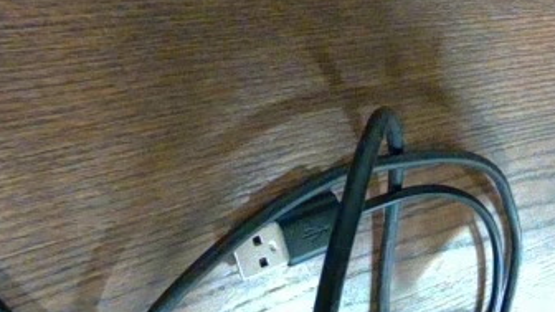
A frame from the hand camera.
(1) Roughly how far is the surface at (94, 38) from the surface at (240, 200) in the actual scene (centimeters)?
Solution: 5.0 cm.
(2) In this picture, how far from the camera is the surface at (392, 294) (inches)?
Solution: 6.8 in.
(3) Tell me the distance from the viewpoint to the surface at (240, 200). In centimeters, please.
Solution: 13.5 cm.
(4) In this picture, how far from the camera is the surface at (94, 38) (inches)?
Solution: 4.3 in.
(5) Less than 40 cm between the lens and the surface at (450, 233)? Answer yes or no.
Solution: Yes.
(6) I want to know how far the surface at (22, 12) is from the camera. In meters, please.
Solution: 0.103 m.
